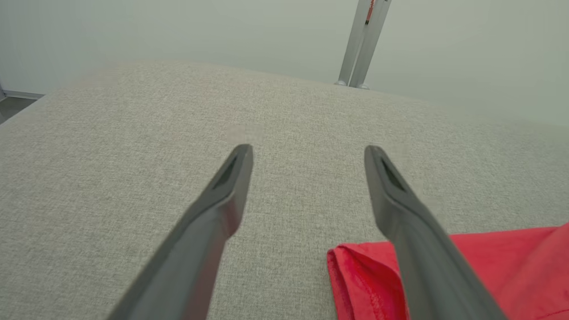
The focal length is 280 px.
Determine whether the spot at pixel x=101, y=132 or the spot at pixel x=31, y=2 is closer to the camera. The spot at pixel x=101, y=132
Which one is farther, camera-wise: the spot at pixel x=281, y=221 or the spot at pixel x=547, y=175? The spot at pixel x=547, y=175
From this vantage point, how far off is the spot at pixel x=326, y=8, in cm? 66.1 cm
Is the spot at pixel x=81, y=12 more remote from the camera than the spot at pixel x=206, y=286? Yep
I want to know how far the spot at pixel x=206, y=286 is from the spot at pixel x=281, y=221. Measure in cm. 16.1 cm
Please estimate how far the spot at pixel x=547, y=175 lies from the spot at pixel x=101, y=132. Measure in cm. 51.4 cm
